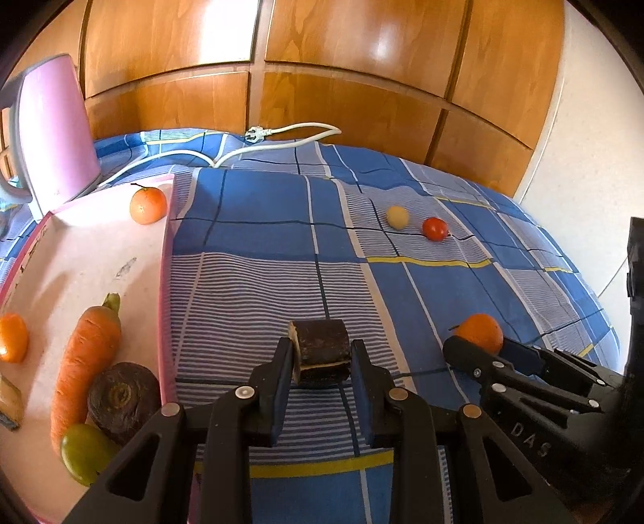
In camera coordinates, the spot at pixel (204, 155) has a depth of 326 mm.
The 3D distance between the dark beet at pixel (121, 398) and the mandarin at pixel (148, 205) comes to 173 mm.
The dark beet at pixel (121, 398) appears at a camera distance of 75 mm.
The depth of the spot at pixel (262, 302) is 161 mm.
